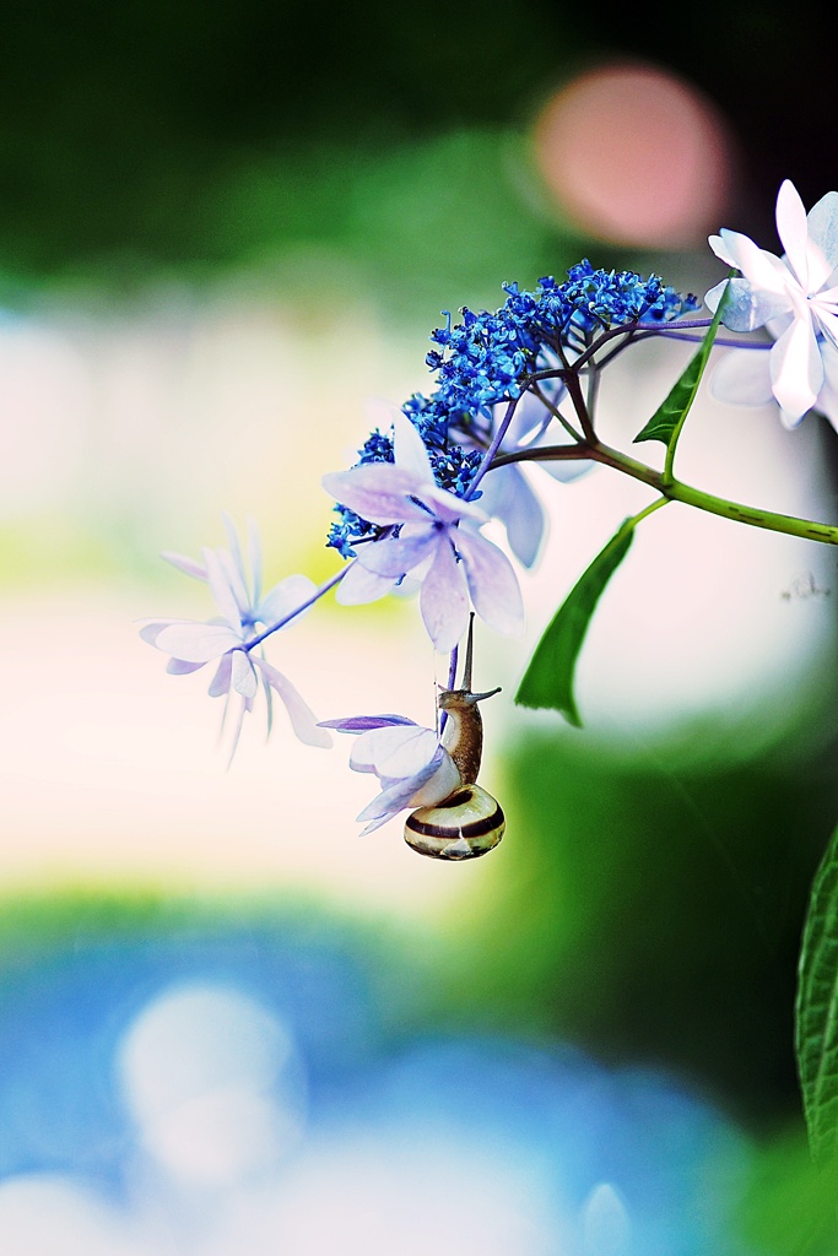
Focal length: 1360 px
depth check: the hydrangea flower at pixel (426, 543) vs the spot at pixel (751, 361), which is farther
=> the spot at pixel (751, 361)
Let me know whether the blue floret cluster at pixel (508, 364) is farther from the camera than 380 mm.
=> nope
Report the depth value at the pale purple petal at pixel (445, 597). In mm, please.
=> 248 mm
